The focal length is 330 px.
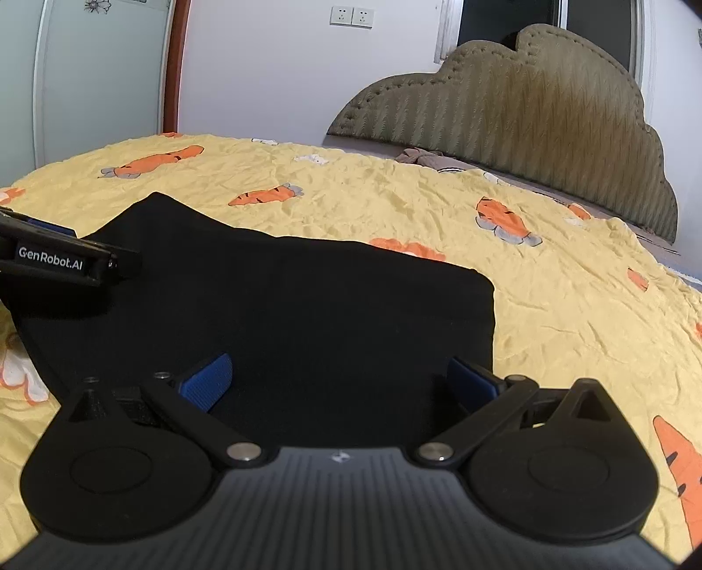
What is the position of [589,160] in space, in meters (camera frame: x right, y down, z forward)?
(1.194, -0.682, 1.233)

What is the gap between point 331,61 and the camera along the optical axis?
3.404ft

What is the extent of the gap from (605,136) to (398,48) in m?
1.135

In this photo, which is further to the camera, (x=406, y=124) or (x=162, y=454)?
(x=406, y=124)

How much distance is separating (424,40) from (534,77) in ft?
1.685

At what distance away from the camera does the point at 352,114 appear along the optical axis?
3.620 ft

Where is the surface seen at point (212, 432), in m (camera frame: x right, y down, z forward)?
(-0.032, 0.031, 0.065)

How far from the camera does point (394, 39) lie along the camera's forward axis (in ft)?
3.341

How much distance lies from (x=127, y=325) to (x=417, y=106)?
126.7cm

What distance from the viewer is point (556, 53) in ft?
3.173

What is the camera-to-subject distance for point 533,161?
123.9cm

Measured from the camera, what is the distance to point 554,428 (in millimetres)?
61

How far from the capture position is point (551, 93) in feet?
3.519

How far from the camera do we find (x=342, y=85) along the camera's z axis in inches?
42.87

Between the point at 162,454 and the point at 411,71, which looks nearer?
the point at 162,454

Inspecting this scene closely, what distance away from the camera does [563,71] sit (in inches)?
39.79

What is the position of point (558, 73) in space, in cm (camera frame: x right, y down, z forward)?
(93.6, -101.7, 101.8)

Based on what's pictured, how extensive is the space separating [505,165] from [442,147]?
310mm

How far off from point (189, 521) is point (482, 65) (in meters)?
1.507

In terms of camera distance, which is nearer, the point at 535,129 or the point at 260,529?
the point at 260,529

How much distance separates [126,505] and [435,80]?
140.0 centimetres
